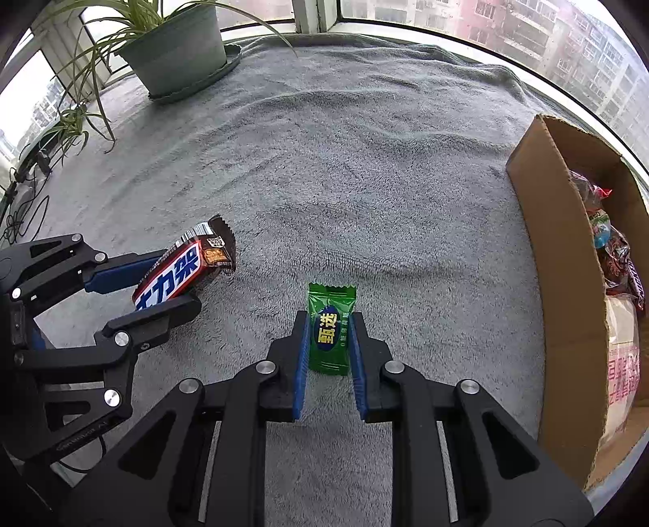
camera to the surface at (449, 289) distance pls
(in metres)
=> 0.13 metres.
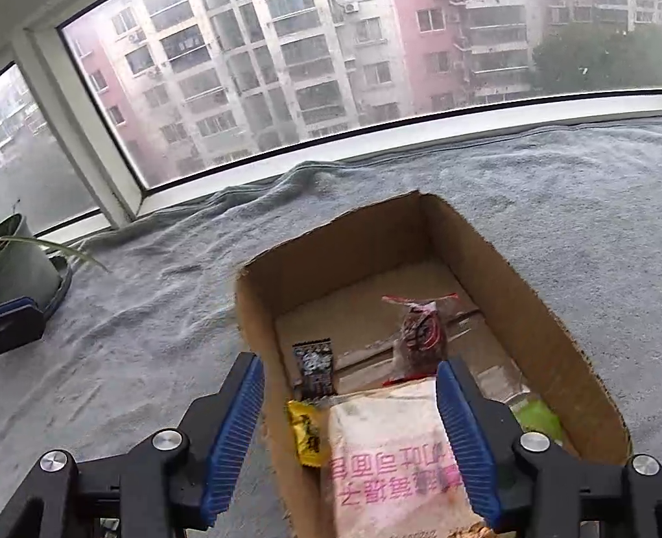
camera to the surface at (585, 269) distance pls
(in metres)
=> 0.29 metres.
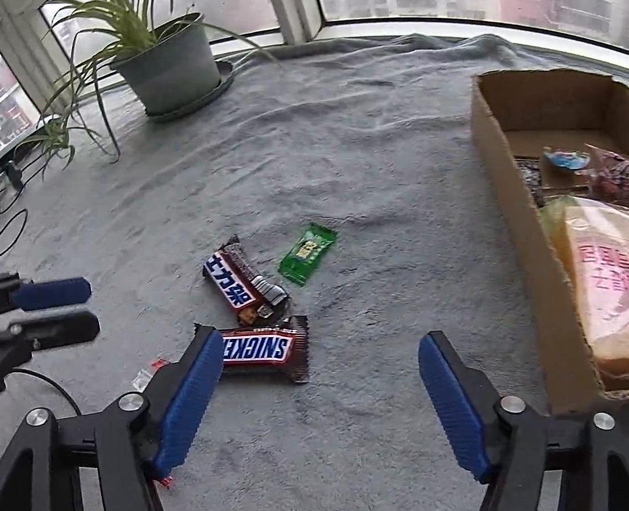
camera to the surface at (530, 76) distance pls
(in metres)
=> 0.22 metres.
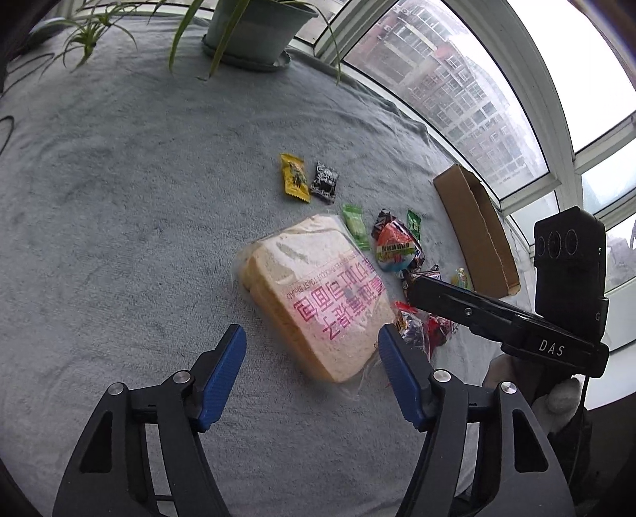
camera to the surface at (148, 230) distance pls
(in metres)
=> 0.14 metres.
